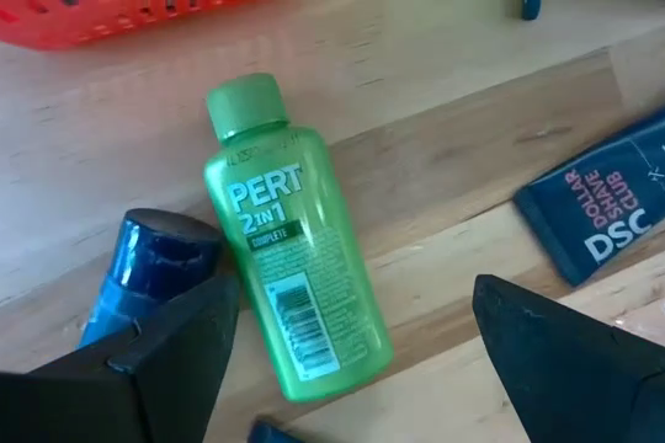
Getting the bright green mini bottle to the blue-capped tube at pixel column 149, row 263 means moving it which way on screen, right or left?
left

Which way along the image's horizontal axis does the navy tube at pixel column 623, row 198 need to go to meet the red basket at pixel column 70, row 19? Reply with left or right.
left

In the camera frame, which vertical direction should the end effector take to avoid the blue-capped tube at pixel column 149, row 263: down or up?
down

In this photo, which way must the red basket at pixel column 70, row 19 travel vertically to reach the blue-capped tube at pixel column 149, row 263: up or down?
down

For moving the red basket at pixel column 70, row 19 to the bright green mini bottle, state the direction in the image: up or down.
down

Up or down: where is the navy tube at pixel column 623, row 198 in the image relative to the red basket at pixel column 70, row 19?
down

